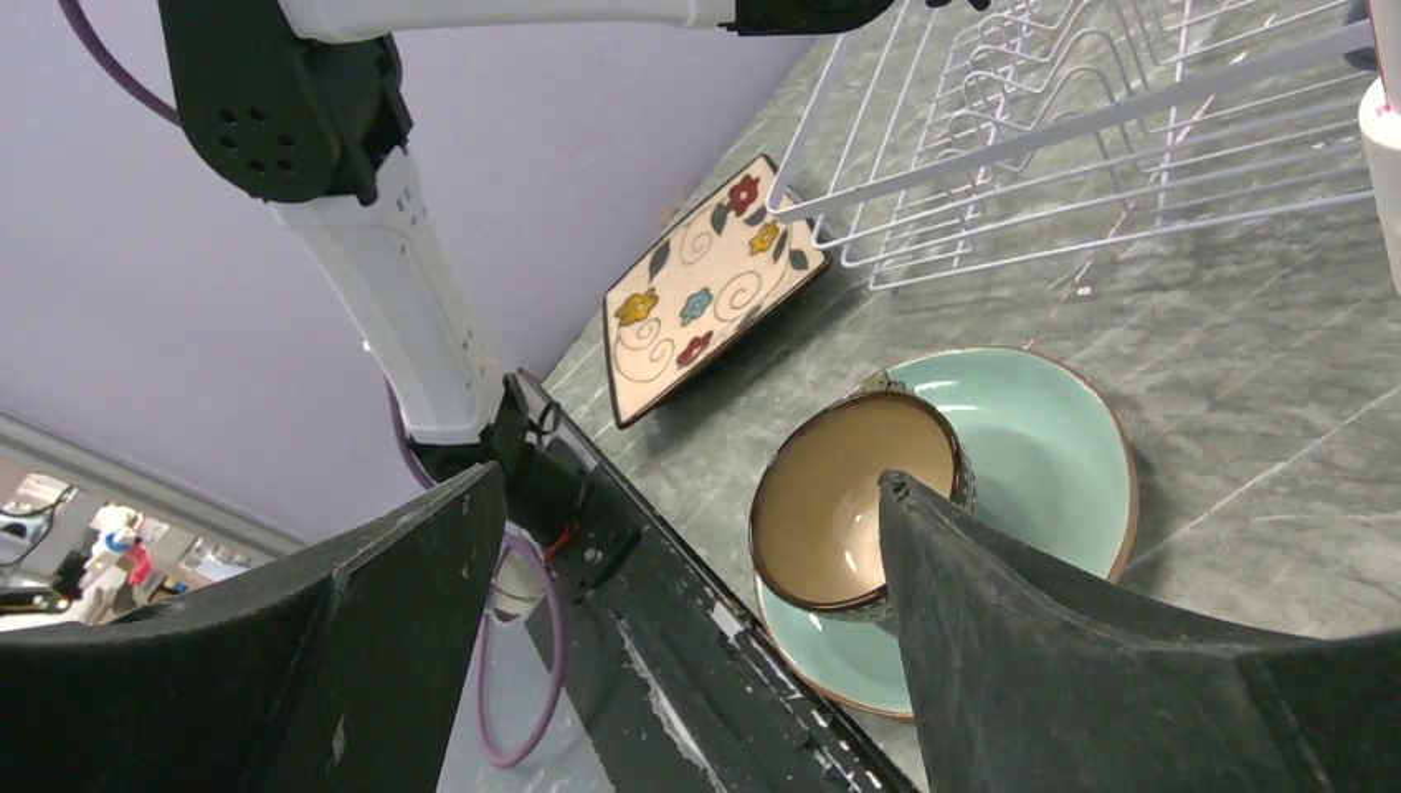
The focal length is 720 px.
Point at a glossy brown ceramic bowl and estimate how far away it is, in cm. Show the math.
Position in the image: (883, 433)
Edges: (781, 597), (931, 406)
Apparent span = √((931 − 781)² + (597 − 406)²) = 243 px
True span ≈ 11.1 cm
Depth = focal length × true span ÷ apparent span = 720 × 11.1 ÷ 243 = 32.9 cm
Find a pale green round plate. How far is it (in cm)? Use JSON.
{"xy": [1033, 420], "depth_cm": 35.5}
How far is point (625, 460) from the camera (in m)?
0.603
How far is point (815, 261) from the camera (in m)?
0.513
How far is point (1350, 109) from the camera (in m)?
0.348
